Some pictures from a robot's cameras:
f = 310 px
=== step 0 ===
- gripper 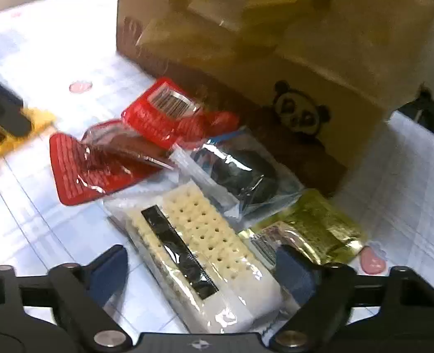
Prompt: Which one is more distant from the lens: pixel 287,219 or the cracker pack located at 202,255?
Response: pixel 287,219

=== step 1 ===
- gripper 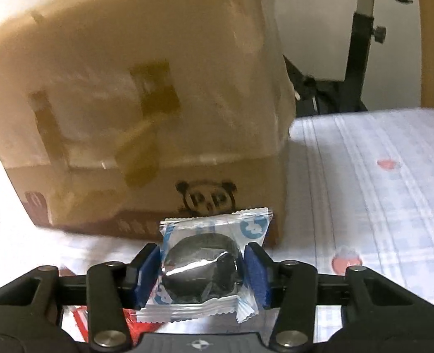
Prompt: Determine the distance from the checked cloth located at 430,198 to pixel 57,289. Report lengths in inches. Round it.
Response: 12 inches

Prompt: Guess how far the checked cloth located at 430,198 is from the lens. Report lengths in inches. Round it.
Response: 9 inches

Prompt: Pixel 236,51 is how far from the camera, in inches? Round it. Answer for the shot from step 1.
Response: 6 inches

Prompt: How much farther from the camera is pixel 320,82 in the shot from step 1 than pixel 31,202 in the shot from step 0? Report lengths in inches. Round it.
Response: 32 inches

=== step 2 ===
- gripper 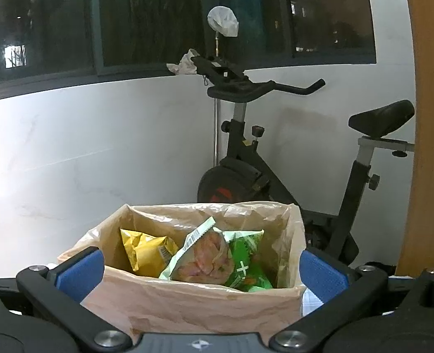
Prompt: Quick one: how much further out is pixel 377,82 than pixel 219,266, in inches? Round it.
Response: 27 inches

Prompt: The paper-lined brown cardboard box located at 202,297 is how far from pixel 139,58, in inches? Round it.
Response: 56 inches

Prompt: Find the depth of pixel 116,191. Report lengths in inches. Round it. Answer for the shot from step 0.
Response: 7 inches

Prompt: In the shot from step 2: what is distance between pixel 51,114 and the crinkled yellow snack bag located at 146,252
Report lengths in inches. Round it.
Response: 36 inches

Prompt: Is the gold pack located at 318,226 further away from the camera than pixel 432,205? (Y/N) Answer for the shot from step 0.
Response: N

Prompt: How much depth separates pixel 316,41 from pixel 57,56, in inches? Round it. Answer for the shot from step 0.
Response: 5 inches

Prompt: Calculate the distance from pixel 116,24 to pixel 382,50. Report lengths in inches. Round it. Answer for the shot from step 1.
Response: 43 inches

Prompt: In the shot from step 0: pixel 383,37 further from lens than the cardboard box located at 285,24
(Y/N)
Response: N

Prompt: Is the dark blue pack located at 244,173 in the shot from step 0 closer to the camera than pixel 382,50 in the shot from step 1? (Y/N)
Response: Y

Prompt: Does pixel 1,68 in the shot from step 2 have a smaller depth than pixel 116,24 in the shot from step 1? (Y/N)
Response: N

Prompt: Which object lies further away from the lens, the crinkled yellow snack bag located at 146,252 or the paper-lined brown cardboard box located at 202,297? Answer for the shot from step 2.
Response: the crinkled yellow snack bag

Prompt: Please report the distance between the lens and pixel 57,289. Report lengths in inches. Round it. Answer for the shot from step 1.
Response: 3 inches

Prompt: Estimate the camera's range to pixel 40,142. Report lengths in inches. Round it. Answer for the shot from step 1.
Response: 9 inches

